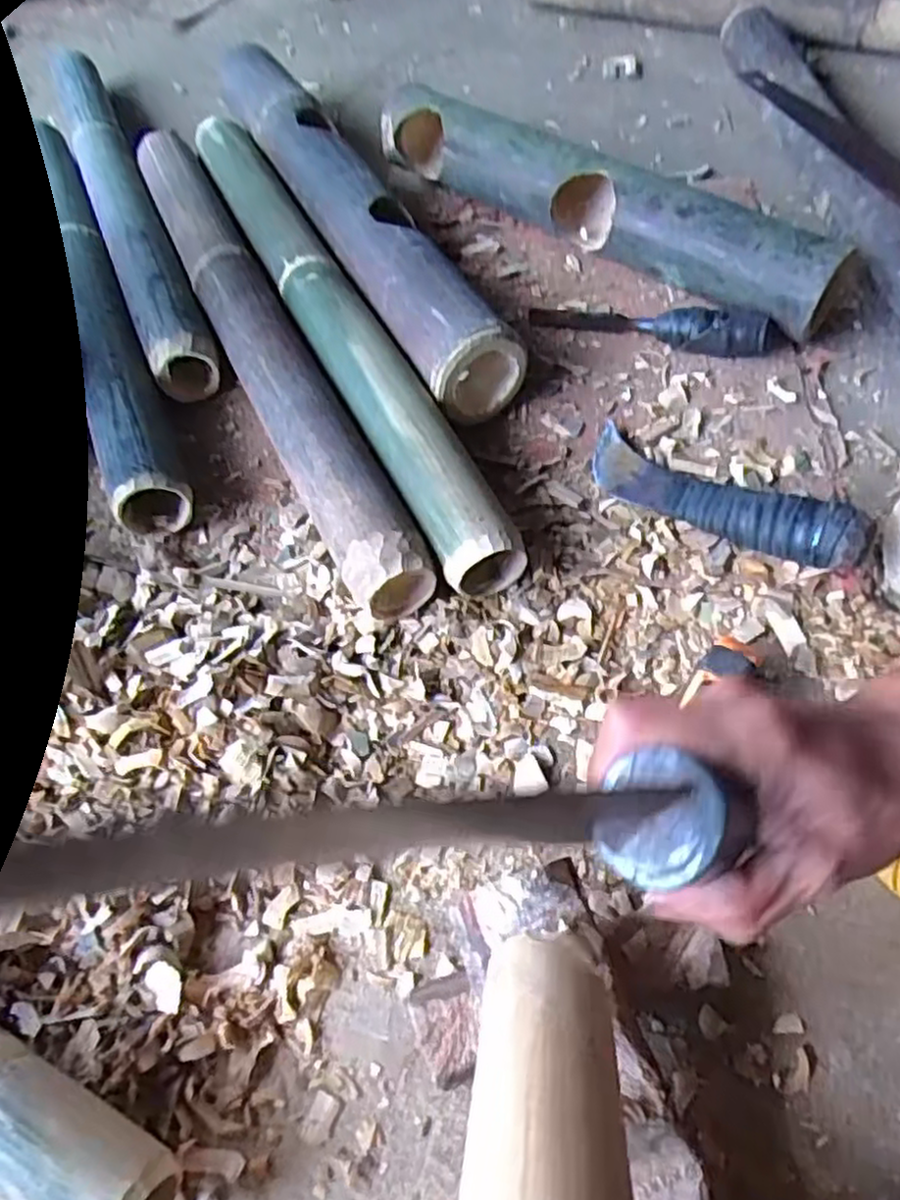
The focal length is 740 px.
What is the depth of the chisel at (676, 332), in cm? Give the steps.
Edges: (528, 311), (791, 344)
True size across the line of sight ≈ 22.7 cm
Size in the image = sqrt((791 - 528)^2 + (344 - 311)^2) = 265 px
Depth = focal length * true size / size in the image = 740 * 22.7 / 265 = 63.4 cm
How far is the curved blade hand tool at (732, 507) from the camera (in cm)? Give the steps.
Edges: (593, 457), (866, 551)
True size across the line of sight ≈ 21.0 cm
Size in the image = sqrt((866 - 593)^2 + (551 - 457)^2) = 289 px
Depth = focal length * true size / size in the image = 740 * 21.0 / 289 = 53.8 cm
